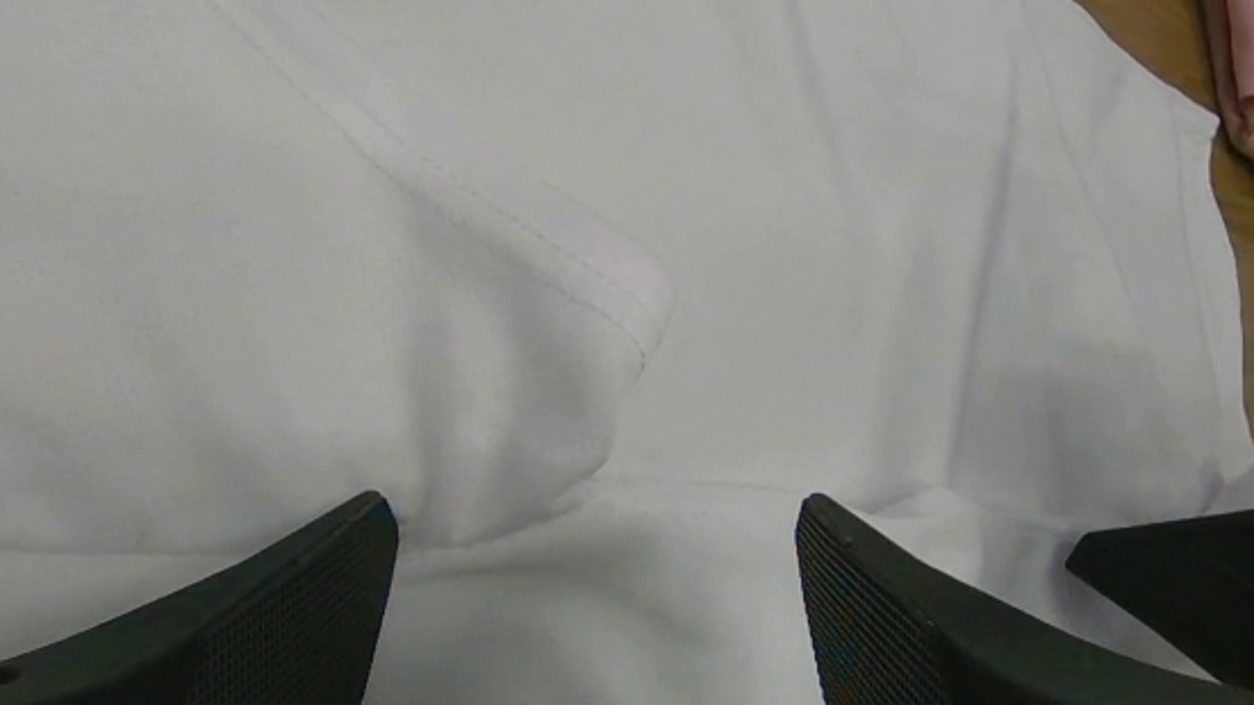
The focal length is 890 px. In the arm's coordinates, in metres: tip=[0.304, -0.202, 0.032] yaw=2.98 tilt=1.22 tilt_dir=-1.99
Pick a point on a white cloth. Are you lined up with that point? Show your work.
White cloth: pixel (221, 287)
Where the gripper would land if it went straight down: (512, 534)
Error right in the picture ≈ -0.056 m
Error up in the picture ≈ 0.035 m
Picture right, in the arm's axes = (cos(yaw), sin(yaw)) = (cos(2.98), sin(2.98)) = (-0.987, 0.161)
Picture up, in the arm's axes = (-sin(yaw), cos(yaw)) = (-0.161, -0.987)
Move = error right × picture right + error up × picture up = -0.056 × (-0.987, 0.161) + 0.035 × (-0.161, -0.987) = (0.050, -0.044) m
Goal = tip + move = (0.304, -0.202) + (0.050, -0.044) = (0.354, -0.246) m
Length of the move = √(0.050² + (-0.044)²) = 0.067 m
Lined up (within 0.02 m)? 0.067 ≥ 0.02, so no
